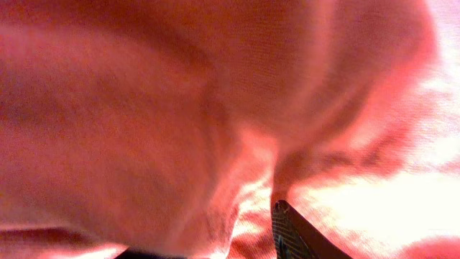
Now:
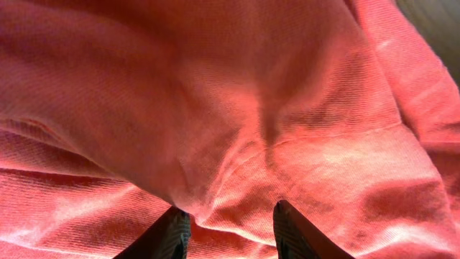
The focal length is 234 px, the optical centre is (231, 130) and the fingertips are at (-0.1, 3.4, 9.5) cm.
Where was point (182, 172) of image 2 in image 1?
[206, 219]
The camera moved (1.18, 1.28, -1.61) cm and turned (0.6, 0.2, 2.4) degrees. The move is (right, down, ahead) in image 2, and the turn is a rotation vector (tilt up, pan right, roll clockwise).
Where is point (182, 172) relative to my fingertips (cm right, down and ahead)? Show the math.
Same point in image 1: (206, 219)
Lens distortion: small
Corrected for the turn = (206, 219) rotated by (-0.6, -0.2, -2.4) degrees = (209, 223)
Parallax in y = 223 - 172 = 51 px
Pixels from centre = 223 - 130 = 93 px
Depth = (focal length × move down - pixels from centre × move ahead) / parallax = (234 × 1.28 - 93 × (-1.61)) / 51 = (299.52 - (-149.73)) / 51 = 449.25 / 51 = 8.8 cm
Right of the camera = (x - centre x) × depth / focal length = (182 - 231) × 8.8 / 234 = -1.8 cm
Down from the camera = (y - centre y) × depth / focal length = (172 - 130) × 8.8 / 234 = 1.6 cm
From the fingertips = (right, down, depth) - fingertips = (-1.8, 1.6, 8.8) - (-0.1, 3.4, 9.5) = (-1.7, -1.8, -0.7) cm
Is that point where the fingertips would close? no
